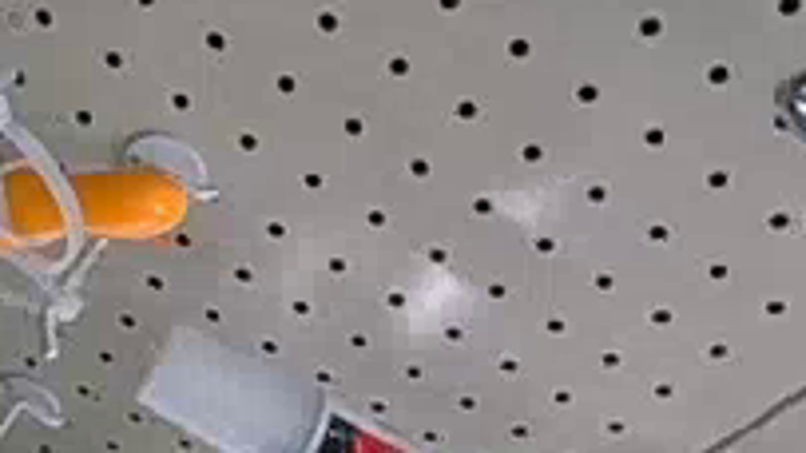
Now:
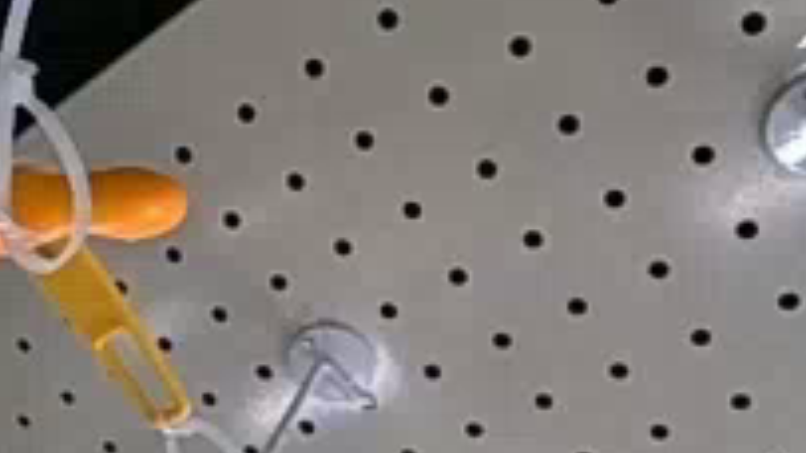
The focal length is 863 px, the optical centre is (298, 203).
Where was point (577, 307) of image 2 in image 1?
[334, 25]
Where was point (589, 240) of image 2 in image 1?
out of view
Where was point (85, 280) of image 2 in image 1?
out of view
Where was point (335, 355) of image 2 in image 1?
[163, 163]
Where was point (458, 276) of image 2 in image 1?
[223, 43]
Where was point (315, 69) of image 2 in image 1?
out of view
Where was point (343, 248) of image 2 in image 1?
[117, 61]
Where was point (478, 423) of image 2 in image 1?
[313, 174]
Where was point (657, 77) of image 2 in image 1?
out of view
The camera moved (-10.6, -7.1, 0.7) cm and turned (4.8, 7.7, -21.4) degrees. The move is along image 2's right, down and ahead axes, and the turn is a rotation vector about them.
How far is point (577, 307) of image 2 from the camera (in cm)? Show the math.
Same point in image 1: (334, 25)
Lens distortion: small
With the camera's turn undone = (334, 25) rotated by (-4.8, -7.7, 21.4) degrees = (269, 102)
Shift in x = 269 - 577 = -308 px
Pixels from centre = 269 - 298 = -29 px
Depth = (focal length * move right - pixels from centre * move ahead) / shift = (863 * (-10.6) - (-29) * 0.7) / (-308) = (-9147.8 - (-20.3)) / (-308) = -9127.5 / (-308) = 29.6 cm
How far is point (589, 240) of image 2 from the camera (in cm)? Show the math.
Same point in image 1: out of view, so can't triangulate
Depth ~ 28.1 cm
